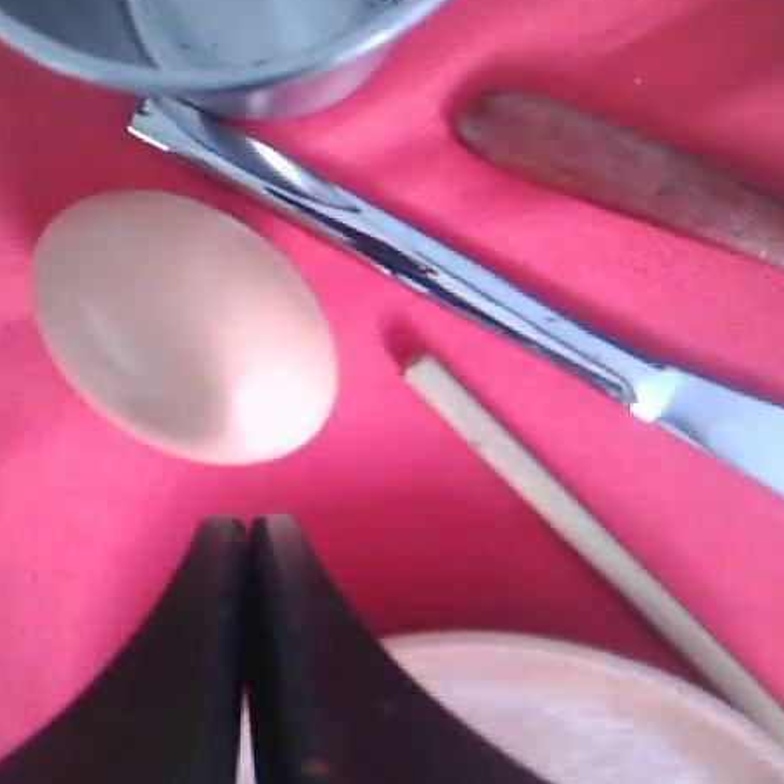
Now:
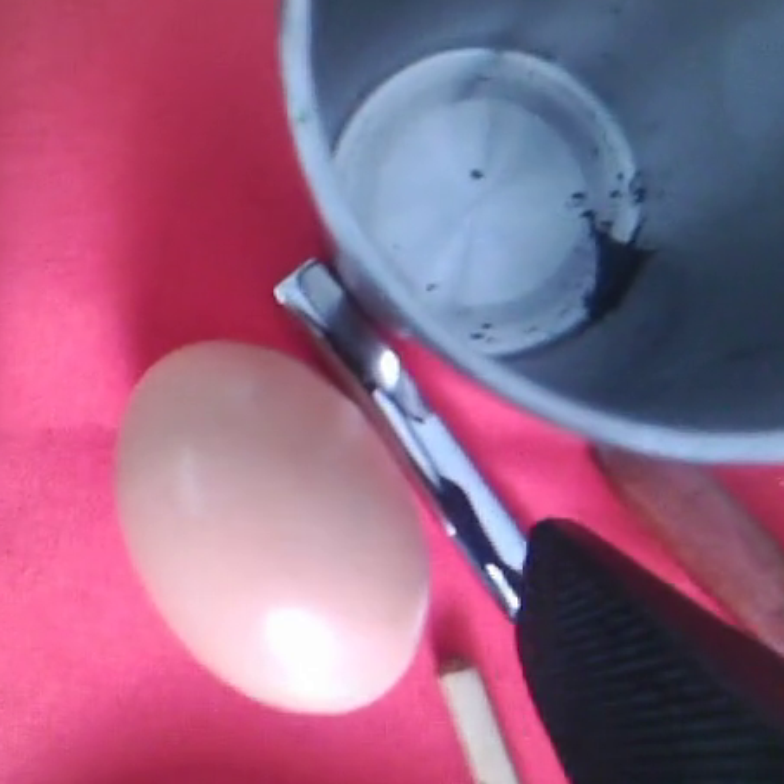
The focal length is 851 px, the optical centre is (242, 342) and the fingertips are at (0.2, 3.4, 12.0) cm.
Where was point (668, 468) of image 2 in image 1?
[518, 109]
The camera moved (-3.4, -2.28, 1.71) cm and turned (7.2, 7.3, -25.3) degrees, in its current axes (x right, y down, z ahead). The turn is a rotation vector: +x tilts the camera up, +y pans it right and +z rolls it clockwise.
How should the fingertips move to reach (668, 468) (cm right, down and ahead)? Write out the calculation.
In image 1: (518, 109)
Lens distortion: small
Corrected for the turn = (518, 109) rotated by (-7.2, -7.3, 25.3) degrees = (448, 333)
Parallax in x = 448 - 668 = -220 px
Pixels from centre = 448 - 242 = 206 px
Depth = (focal length * move right - pixels from centre * move ahead) / parallax = (851 * (-3.4) - 206 * 1.71) / (-220) = (-2893.4 - 352.26) / (-220) = -3245.66 / (-220) = 14.8 cm
Right of the camera = (x - centre x) * depth / focal length = (668 - 242) * 14.8 / 851 = 7.4 cm
Down from the camera = (y - centre y) * depth / focal length = (468 - 342) * 14.8 / 851 = 2.2 cm
Offset = (right, down, depth) - fingertips = (7.4, 2.2, 14.8) - (0.2, 3.4, 12.0) = (7.2, -1.2, 2.8) cm
Would the fingertips close on that exact spot? no
